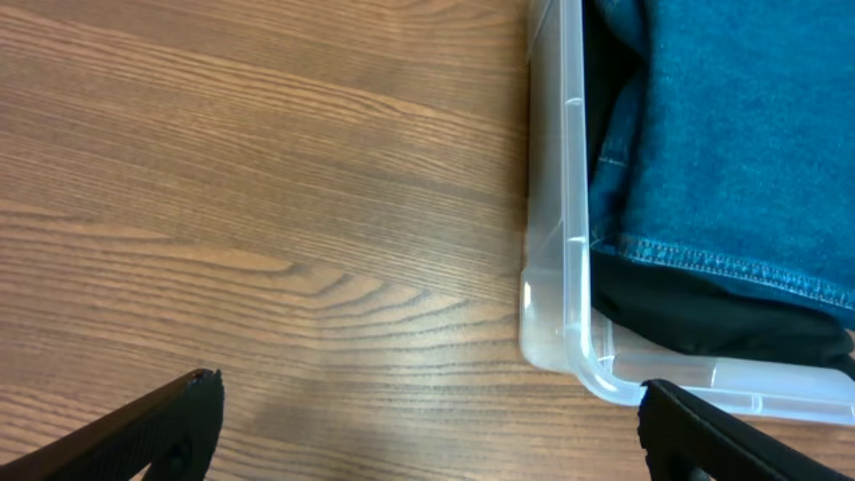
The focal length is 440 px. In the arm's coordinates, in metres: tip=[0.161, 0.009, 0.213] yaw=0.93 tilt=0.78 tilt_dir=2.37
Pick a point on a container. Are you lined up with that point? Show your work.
Container: at (575, 342)
Going straight down, the gripper lands at: (387, 385)
Offset right in the picture ≈ 0.087 m
Offset up in the picture ≈ 0.022 m
Picture right, in the arm's axes = (cos(yaw), sin(yaw)) = (cos(0.93), sin(0.93)) = (0.598, 0.802)
Picture up, in the arm's axes = (-sin(yaw), cos(yaw)) = (-0.802, 0.598)
Move = offset right × picture right + offset up × picture up = 0.087 × (0.598, 0.802) + 0.022 × (-0.802, 0.598) = (0.034, 0.083) m
New position = tip + move = (0.161, 0.009) + (0.034, 0.083) = (0.195, 0.092) m
Length of the move = √(0.034² + 0.083²) = 0.090 m
Lined up (within 0.02 m)? 0.090 ≥ 0.02, so no
